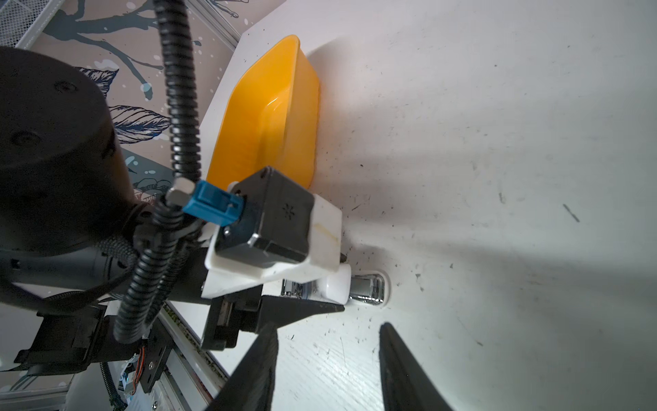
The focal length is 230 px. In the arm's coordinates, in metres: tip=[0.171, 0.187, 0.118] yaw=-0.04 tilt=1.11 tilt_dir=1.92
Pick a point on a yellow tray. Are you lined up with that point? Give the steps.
Yellow tray: at (268, 133)
Spot straight below the gripper: (414, 335)
Offset right in the picture ≈ -0.195 m
Offset up in the picture ≈ 0.292 m
Picture right, in the arm's axes = (cos(yaw), sin(yaw)) = (cos(-0.04), sin(-0.04)) = (0.999, -0.040)
Picture up, in the arm's axes = (-sin(yaw), cos(yaw)) = (0.040, 0.999)
Move = offset right × picture right + offset up × picture up = -0.195 × (0.999, -0.040) + 0.292 × (0.040, 0.999) = (-0.183, 0.300) m
Target = tip + move = (0.171, 0.187) + (-0.183, 0.300) = (-0.012, 0.487) m
Distance to move = √((-0.183)² + 0.300²) = 0.351 m
Lined up (within 0.02 m)? 0.351 ≥ 0.02, so no
